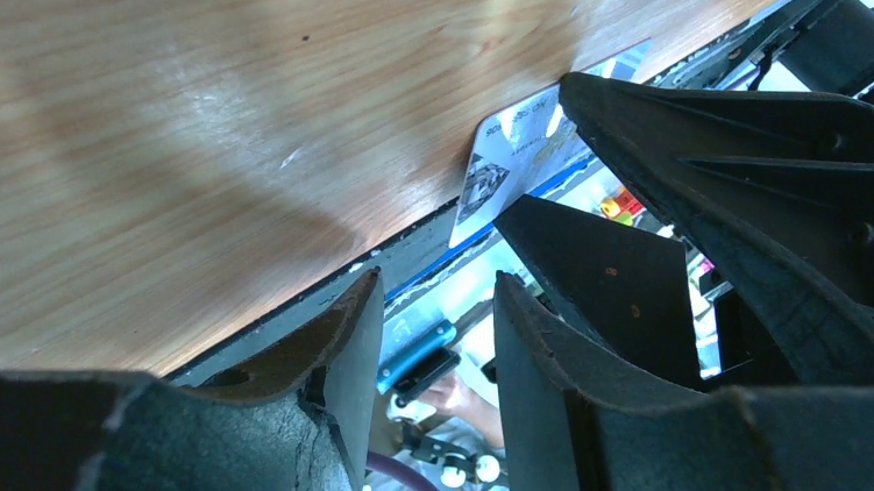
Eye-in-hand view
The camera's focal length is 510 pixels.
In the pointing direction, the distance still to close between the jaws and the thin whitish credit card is 3.8 centimetres.
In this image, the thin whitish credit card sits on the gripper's right.
